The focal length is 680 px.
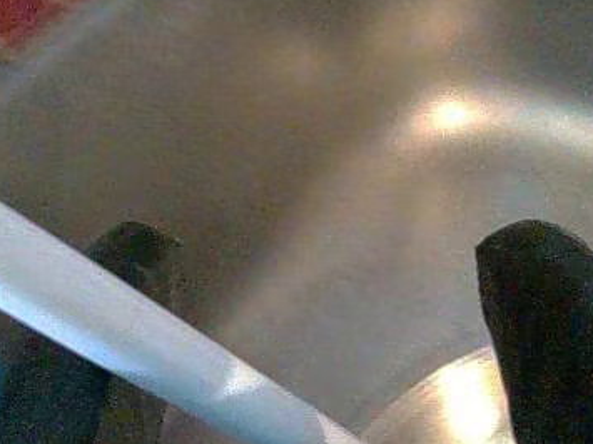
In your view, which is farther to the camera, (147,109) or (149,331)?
(147,109)

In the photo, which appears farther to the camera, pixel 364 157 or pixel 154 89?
pixel 364 157

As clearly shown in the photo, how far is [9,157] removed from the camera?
5.12 inches

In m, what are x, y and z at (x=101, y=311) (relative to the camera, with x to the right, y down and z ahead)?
(-0.019, 0.009, 0.065)

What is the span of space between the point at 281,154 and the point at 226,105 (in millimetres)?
40

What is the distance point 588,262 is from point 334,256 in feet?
0.537

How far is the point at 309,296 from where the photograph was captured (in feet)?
0.764

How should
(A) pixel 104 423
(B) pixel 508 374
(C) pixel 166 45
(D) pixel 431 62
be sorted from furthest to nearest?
(D) pixel 431 62, (C) pixel 166 45, (B) pixel 508 374, (A) pixel 104 423

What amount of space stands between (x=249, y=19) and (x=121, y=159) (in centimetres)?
5.6

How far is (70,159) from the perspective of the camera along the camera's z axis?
0.144 meters

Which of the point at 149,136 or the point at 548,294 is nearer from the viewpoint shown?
the point at 548,294

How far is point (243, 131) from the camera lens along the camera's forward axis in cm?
19.8

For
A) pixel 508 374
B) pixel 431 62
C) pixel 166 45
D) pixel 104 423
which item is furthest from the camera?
pixel 431 62

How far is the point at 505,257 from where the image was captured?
0.299 feet

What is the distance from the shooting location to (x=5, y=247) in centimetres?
6.3

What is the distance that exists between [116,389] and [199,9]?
11.9 centimetres

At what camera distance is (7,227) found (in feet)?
0.208

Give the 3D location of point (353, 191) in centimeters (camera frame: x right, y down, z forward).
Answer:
(2.1, -1.2, 25.2)

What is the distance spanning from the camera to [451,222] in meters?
0.255

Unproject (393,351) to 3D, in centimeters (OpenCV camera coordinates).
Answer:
(3.1, 4.3, 22.2)

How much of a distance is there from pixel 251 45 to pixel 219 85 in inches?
0.63

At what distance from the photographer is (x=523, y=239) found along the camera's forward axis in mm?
90

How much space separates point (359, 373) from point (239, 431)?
14.9 centimetres
